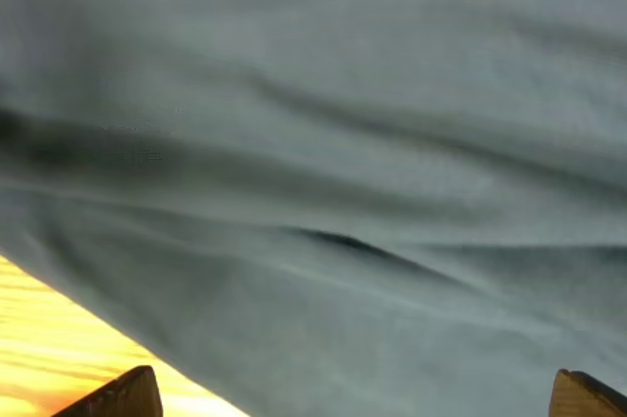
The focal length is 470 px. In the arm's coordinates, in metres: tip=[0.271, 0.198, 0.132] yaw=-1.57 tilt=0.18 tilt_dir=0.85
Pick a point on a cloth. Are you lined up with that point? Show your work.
Cloth: pixel (406, 182)
Going straight down, the gripper lands at: (405, 201)
Error right in the image ≈ 0.000 m
Error up in the image ≈ 0.010 m
Image right, in the arm's axes = (cos(yaw), sin(yaw)) = (cos(-1.57), sin(-1.57)) = (0.001, -1.000)
Image up, in the arm's axes = (-sin(yaw), cos(yaw)) = (1.000, 0.001)
Move = error right × image right + error up × image up = 0.000 × (0.001, -1.000) + 0.010 × (1.000, 0.001) = (0.010, 0.000) m
Target = tip + move = (0.271, 0.198) + (0.010, 0.000) = (0.281, 0.198) m
Distance to move = √(0.010² + 0.000²) = 0.010 m
Lined up (within 0.02 m)? 0.010 < 0.02, so yes
